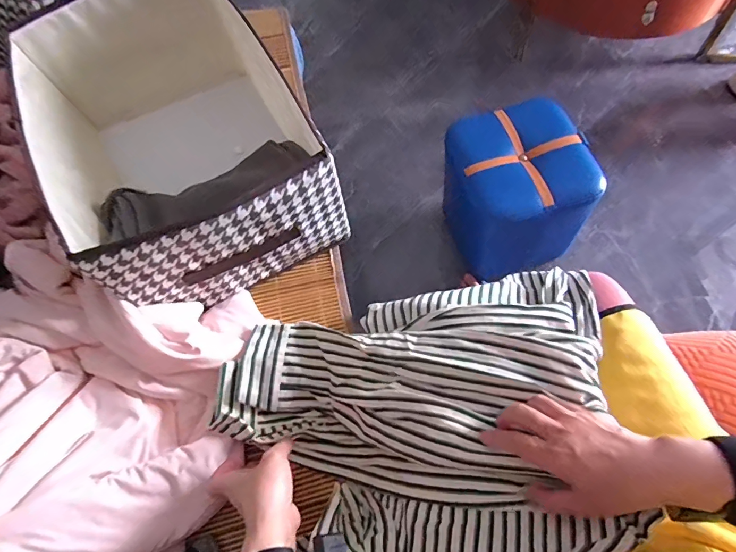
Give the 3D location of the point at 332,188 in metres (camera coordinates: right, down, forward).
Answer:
(-0.040, -0.106, 0.520)

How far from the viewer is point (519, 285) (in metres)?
0.550

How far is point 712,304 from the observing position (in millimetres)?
942

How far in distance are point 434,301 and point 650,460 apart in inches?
11.00

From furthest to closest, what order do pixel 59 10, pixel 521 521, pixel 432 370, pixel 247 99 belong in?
pixel 247 99, pixel 59 10, pixel 432 370, pixel 521 521

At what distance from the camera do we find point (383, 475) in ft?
1.502

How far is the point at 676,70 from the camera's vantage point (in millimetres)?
1262

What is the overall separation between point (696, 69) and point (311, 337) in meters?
1.502

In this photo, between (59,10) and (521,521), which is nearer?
(521,521)

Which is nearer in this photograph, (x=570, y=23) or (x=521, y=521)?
(x=521, y=521)

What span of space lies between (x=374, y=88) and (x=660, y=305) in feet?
3.573

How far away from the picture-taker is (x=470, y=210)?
89.4 cm

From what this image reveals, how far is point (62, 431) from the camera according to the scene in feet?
1.589

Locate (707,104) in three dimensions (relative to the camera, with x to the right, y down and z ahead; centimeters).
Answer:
(106.8, -53.9, 122.9)

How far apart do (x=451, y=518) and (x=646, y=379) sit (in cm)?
26.5

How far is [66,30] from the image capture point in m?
0.644

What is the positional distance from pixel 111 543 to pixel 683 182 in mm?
1411

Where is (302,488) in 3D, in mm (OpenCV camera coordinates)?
(-77, 256, 497)

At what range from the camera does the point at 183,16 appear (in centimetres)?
69.7

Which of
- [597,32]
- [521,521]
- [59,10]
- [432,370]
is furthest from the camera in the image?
[597,32]

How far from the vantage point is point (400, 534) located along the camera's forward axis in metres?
0.405

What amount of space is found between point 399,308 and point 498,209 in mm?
420

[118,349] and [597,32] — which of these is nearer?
[118,349]
